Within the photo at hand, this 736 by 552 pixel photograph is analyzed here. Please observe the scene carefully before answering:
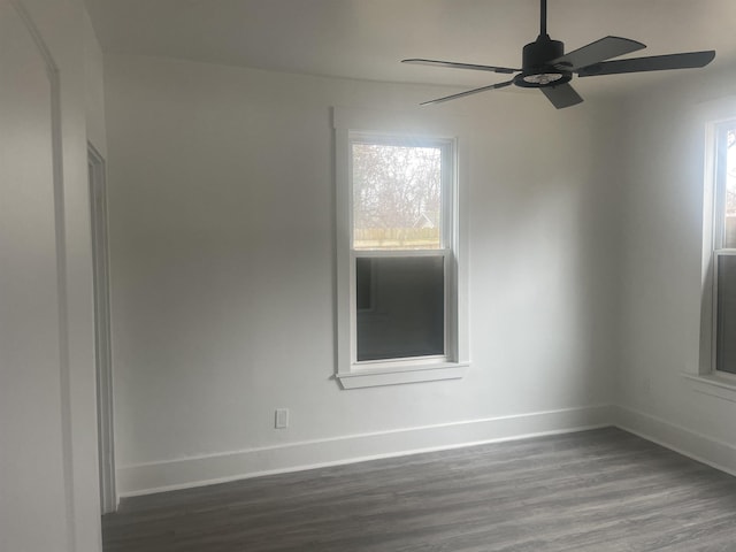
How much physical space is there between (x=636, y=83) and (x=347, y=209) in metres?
2.25

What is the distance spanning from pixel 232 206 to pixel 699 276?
316 cm

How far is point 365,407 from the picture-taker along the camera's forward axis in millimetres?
3824

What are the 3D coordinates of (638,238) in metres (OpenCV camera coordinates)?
(2.09, -0.29, 4.26)

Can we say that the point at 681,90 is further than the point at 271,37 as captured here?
Yes

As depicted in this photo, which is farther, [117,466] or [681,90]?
[681,90]

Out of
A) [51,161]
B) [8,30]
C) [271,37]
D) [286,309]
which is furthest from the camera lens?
[286,309]

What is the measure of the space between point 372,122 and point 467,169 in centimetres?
78

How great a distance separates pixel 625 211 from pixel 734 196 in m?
0.83

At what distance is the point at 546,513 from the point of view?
10.1 feet

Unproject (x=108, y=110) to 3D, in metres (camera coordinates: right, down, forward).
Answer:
(-1.49, -0.95, 3.16)

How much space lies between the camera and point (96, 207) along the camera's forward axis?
9.86 ft

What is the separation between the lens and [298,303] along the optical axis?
11.9 feet

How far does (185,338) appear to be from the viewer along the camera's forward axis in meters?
3.39

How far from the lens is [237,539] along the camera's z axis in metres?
2.82

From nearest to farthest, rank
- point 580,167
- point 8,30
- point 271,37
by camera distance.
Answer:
point 8,30 → point 271,37 → point 580,167

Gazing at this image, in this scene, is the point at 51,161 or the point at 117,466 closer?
the point at 51,161

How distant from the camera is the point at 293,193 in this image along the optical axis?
3572mm

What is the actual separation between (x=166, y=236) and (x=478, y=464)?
99.4 inches

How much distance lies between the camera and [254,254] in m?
3.50

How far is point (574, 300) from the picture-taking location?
4.36 meters

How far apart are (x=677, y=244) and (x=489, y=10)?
2.34 meters

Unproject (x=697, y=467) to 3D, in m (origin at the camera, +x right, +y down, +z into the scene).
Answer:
(2.20, 1.28, 3.67)
